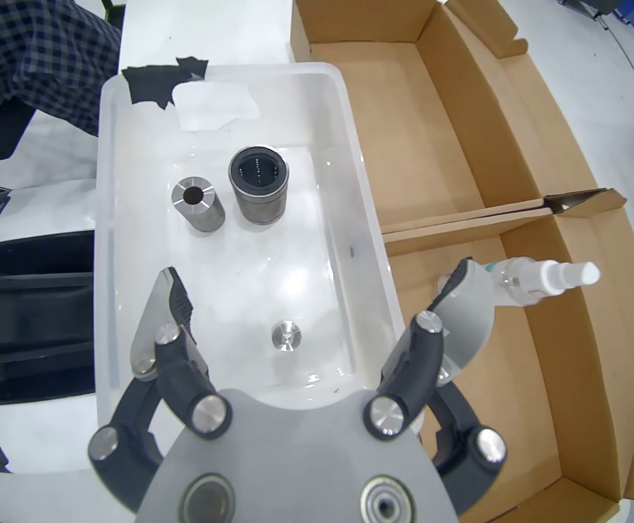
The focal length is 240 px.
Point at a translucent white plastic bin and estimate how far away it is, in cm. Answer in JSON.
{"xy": [318, 269], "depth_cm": 26.4}
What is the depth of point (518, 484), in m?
0.233
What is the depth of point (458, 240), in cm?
26.5
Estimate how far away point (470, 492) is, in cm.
5.4
